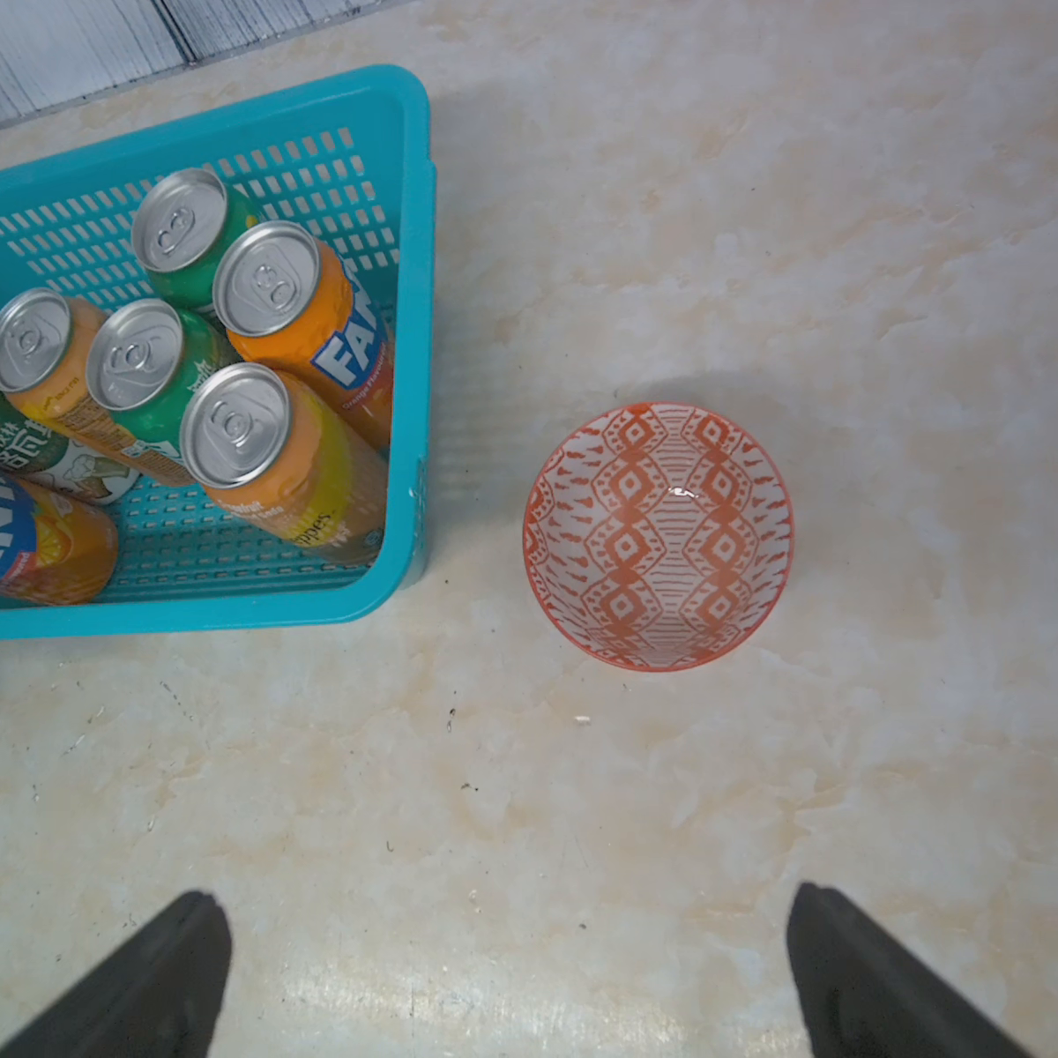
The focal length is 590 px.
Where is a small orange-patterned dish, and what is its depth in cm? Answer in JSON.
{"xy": [659, 509], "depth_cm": 30.1}
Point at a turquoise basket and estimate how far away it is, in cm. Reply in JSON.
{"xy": [324, 148], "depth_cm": 32.1}
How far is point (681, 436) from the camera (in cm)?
27.9
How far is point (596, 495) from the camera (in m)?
0.300
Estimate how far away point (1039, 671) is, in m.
0.259
